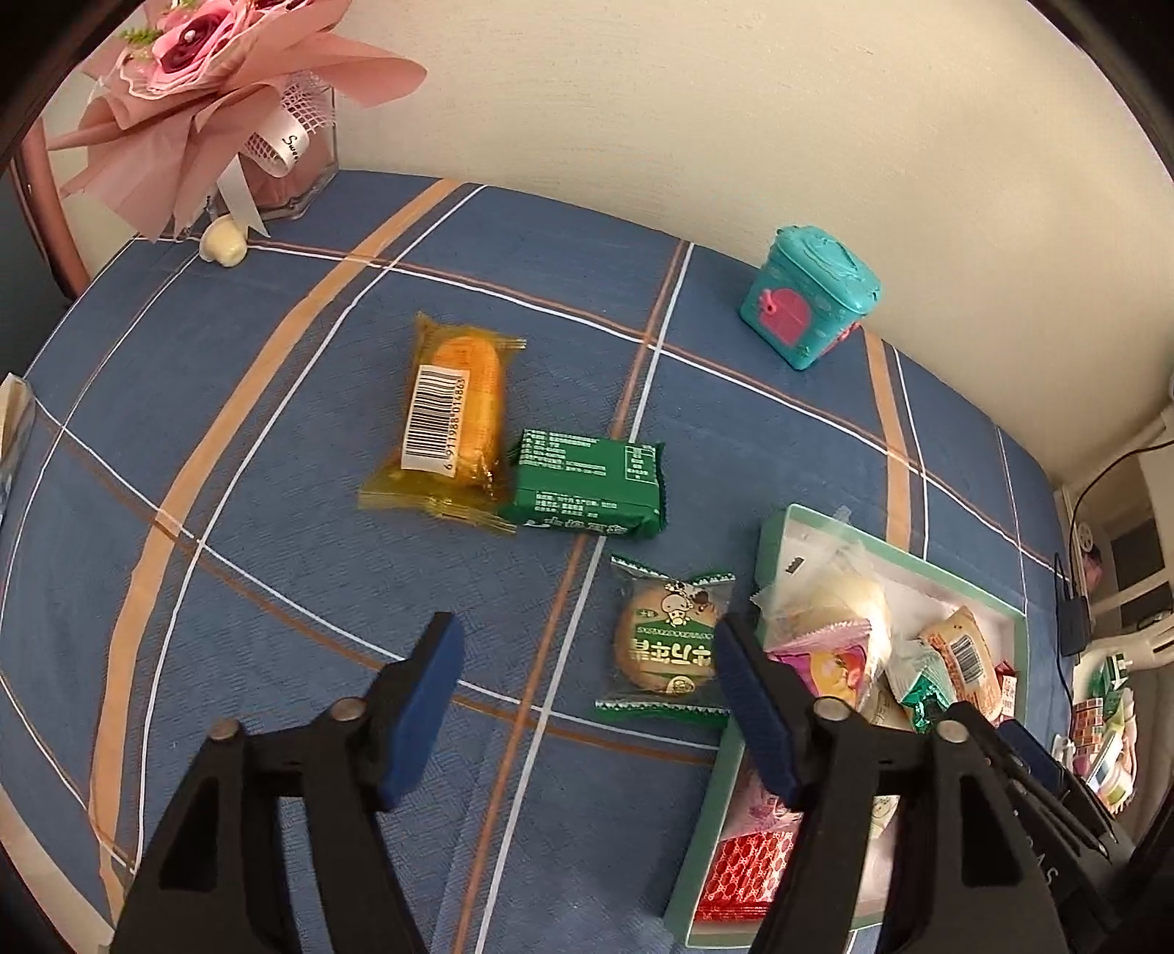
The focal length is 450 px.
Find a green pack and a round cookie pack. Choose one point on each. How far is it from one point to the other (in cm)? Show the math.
Green pack: at (572, 481), depth ≈ 20.7 cm
Round cookie pack: at (666, 621), depth ≈ 19.5 cm
Difference in the image plane ≈ 7.5 cm
Depth difference = 20.7 - 19.5 = 1.2 cm
Distance = √(difference in the image plane² + depth difference²) = √(7.5² + 1.2²) = 7.6 cm
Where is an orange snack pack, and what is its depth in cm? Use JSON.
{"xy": [442, 468], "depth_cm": 19.2}
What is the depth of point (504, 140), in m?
0.325
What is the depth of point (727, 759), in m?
0.175
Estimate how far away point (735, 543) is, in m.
0.237
